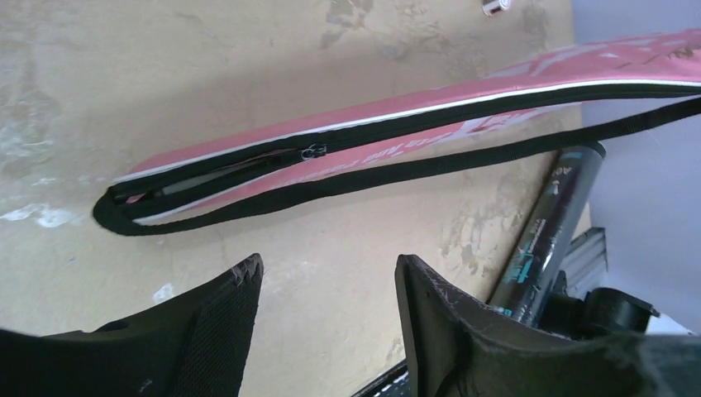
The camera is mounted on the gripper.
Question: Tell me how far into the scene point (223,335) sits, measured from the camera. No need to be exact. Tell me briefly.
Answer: About 10 cm.

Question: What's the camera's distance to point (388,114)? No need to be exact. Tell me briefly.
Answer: Somewhere near 21 cm.

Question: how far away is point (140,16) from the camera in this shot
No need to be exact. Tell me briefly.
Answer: Roughly 26 cm.

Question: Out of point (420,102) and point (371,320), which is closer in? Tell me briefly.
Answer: That would be point (420,102).

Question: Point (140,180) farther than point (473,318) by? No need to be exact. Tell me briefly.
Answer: The gap is 10 cm.

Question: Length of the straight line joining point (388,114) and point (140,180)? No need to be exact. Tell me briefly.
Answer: It comes to 14 cm.

